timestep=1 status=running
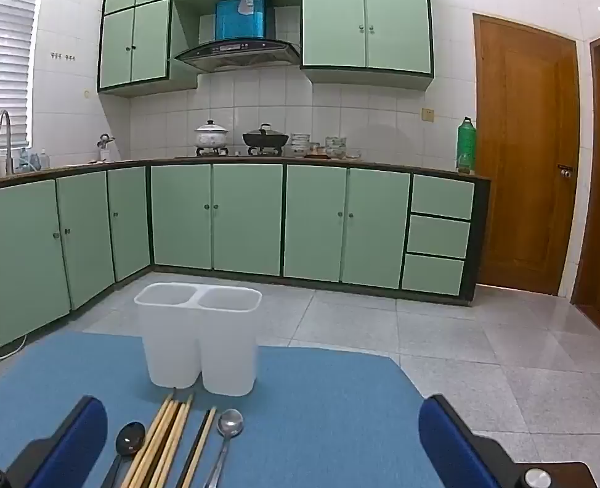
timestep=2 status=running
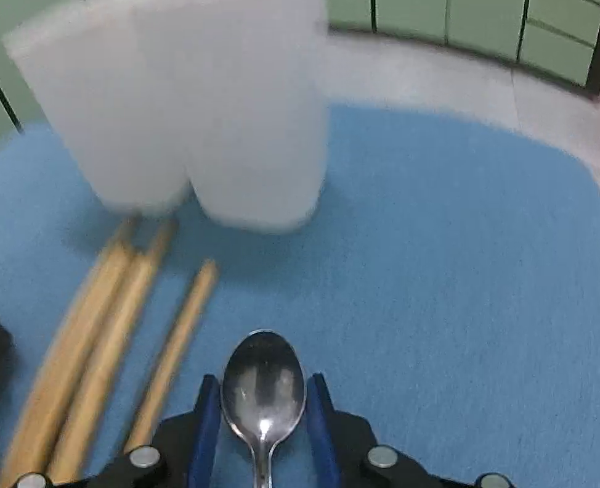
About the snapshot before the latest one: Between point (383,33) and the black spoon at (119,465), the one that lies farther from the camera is point (383,33).
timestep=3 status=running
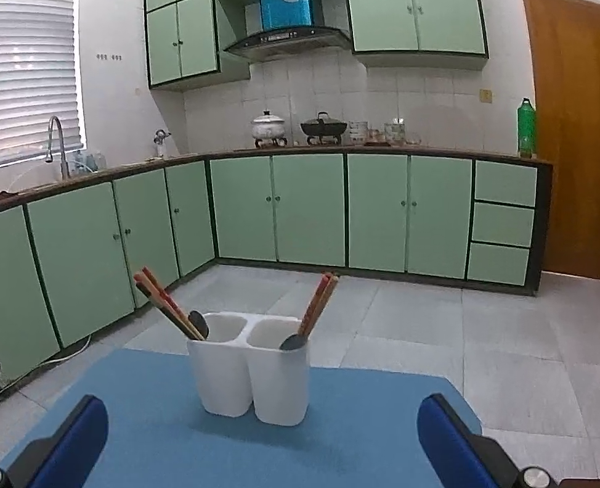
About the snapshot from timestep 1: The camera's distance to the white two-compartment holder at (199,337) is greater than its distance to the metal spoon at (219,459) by 0.09 m.
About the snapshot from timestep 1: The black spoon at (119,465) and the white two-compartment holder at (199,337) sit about 0.18 m from each other.
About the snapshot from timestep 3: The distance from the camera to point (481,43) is 1.76 m.
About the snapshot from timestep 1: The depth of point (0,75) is 1.57 m.
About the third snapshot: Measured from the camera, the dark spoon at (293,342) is 0.41 m away.
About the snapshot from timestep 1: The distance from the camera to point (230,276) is 2.46 m.
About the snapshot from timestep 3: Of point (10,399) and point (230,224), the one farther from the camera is point (230,224).
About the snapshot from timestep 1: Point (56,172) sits 1.56 m from the camera.
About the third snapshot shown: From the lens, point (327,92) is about 2.60 m away.
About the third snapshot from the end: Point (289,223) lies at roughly 2.29 m from the camera.
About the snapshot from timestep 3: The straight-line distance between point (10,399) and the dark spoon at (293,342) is 1.50 m.
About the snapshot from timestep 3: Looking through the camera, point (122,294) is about 1.78 m away.
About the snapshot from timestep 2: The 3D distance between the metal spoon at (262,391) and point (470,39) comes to 1.99 m.
